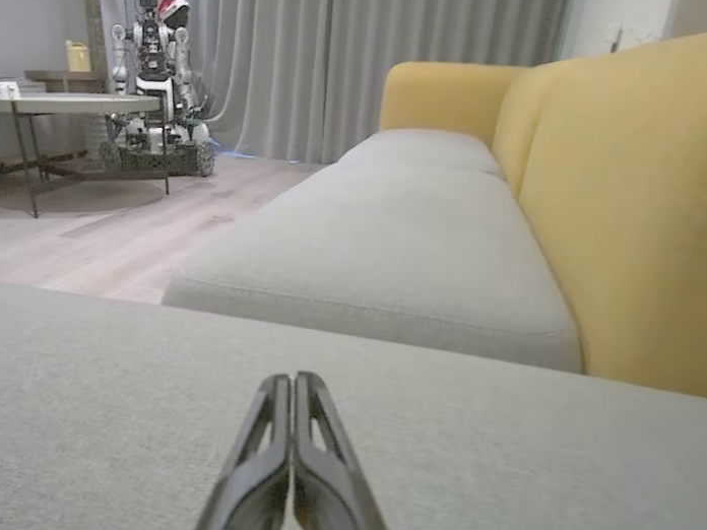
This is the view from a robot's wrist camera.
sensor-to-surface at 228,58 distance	3.837 m
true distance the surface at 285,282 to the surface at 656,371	0.425 m
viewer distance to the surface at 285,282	0.657 m
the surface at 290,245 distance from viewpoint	0.741 m
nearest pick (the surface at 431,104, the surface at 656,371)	the surface at 656,371
